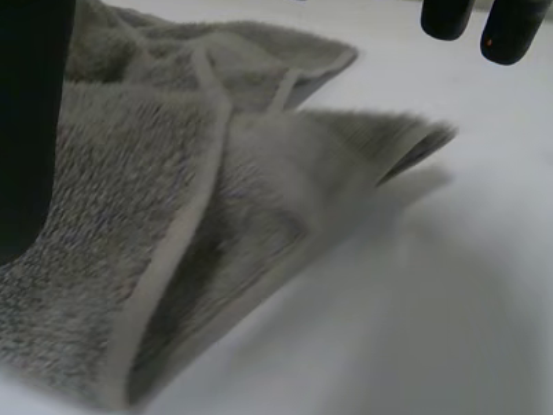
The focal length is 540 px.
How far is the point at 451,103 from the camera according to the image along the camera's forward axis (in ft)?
1.122

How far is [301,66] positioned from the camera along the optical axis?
0.370m

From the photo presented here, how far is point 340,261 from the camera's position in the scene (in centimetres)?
21.6

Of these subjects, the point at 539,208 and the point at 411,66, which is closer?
the point at 539,208

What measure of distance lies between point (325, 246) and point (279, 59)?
0.195 m

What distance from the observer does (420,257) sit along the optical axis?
0.219 m

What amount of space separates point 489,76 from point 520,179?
150 millimetres

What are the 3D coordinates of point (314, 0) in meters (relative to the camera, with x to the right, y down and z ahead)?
(0.043, -0.236, 0.607)

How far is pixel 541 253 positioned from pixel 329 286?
92mm

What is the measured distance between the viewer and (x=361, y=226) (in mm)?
232

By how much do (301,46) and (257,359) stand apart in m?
0.272

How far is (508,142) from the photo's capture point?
30.0cm

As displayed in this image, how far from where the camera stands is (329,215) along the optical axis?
225mm

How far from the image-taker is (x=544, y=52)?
1.479ft

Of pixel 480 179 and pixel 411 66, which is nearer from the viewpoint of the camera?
pixel 480 179

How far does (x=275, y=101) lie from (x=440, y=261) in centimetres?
14.5

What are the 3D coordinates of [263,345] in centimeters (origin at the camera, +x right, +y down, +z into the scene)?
(-0.4, 4.7, 18.6)

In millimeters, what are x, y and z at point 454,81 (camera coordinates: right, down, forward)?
(124, -88, 374)

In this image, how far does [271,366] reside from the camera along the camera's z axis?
18.0 cm

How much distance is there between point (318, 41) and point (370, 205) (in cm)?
20.1
